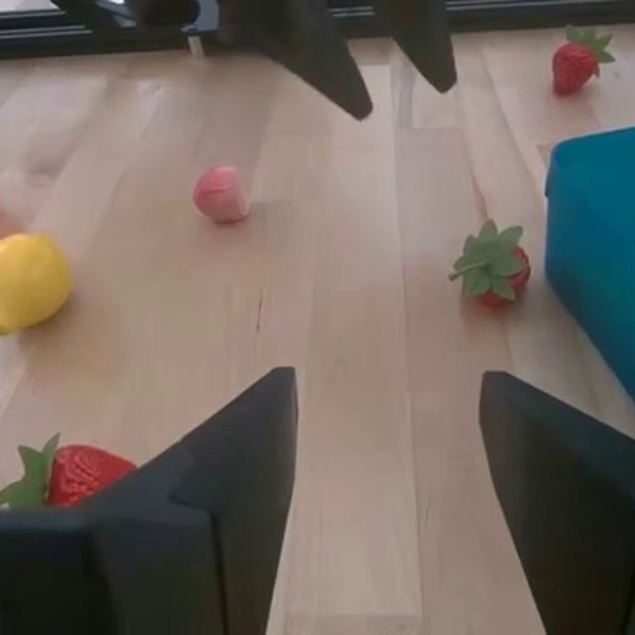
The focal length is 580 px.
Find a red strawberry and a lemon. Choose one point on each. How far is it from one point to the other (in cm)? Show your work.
Red strawberry: pixel (577, 59), depth: about 41.4 cm
Lemon: pixel (22, 281), depth: about 28.0 cm
Offset in the image plane: about 37.1 cm
Depth offset = 41.4 - 28.0 = 13.4 cm
Total distance = sqrt(offset in the image plane^2 + depth offset^2) = sqrt(37.1^2 + 13.4^2) = 39.4 cm
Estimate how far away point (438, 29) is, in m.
0.276
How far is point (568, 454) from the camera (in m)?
0.075
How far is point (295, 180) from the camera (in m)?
0.379
